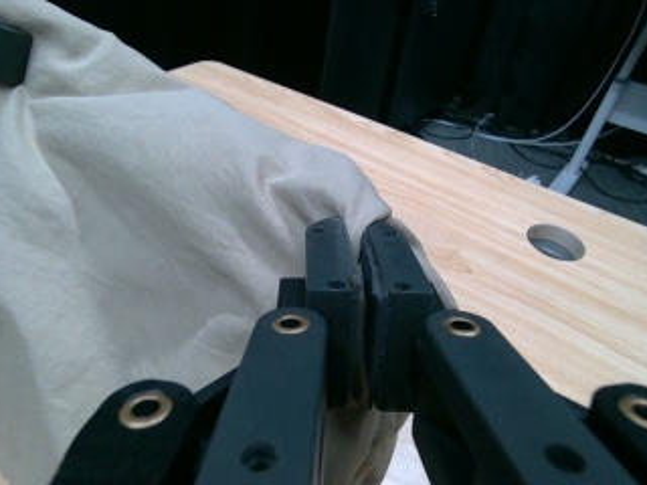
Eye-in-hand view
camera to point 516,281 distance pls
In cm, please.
around 36 cm

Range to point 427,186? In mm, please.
around 449 mm

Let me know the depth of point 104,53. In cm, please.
around 18 cm

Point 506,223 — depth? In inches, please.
around 16 in

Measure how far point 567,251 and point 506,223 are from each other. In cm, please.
around 6 cm

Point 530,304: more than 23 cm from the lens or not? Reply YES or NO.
YES

